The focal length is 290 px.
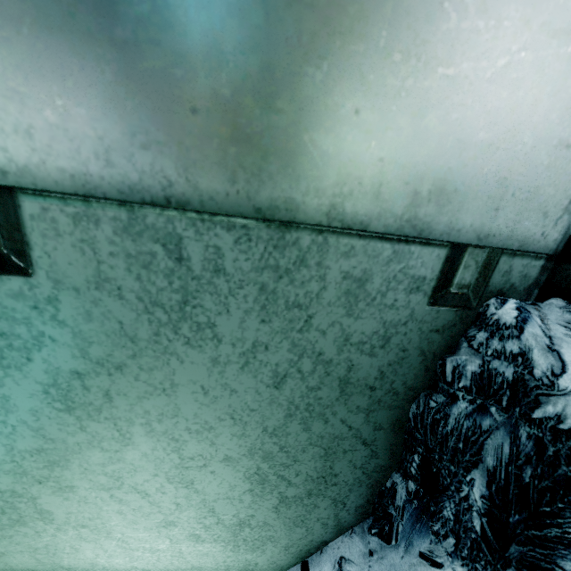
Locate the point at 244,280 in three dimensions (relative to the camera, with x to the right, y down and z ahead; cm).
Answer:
(-9, -1, 62)

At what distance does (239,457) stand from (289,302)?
537 mm

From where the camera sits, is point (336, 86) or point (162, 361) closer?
point (336, 86)

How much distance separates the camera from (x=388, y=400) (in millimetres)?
843

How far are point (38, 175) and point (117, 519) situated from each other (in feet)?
3.34

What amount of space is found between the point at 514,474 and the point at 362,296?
1.70 feet

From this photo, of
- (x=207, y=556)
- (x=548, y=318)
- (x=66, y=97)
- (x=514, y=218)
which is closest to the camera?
(x=66, y=97)

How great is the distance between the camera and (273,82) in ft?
1.57

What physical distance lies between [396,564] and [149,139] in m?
1.34

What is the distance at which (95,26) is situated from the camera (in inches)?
16.5

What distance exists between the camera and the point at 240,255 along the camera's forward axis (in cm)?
59

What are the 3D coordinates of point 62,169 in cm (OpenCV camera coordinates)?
(-38, -20, 49)

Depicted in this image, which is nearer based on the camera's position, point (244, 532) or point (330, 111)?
point (330, 111)

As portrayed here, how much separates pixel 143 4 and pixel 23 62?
0.65 feet

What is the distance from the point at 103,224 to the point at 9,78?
24 centimetres

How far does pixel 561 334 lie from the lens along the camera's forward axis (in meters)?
0.66

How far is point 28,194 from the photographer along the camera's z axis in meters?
0.49

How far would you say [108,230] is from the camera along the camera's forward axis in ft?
1.76

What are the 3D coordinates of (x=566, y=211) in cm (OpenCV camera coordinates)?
(65, -17, 66)

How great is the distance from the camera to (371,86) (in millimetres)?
500

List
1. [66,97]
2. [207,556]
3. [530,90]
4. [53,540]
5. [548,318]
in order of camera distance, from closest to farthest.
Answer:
1. [66,97]
2. [530,90]
3. [548,318]
4. [53,540]
5. [207,556]

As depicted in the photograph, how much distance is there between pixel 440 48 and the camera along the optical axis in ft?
1.61

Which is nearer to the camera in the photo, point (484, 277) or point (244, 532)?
point (484, 277)
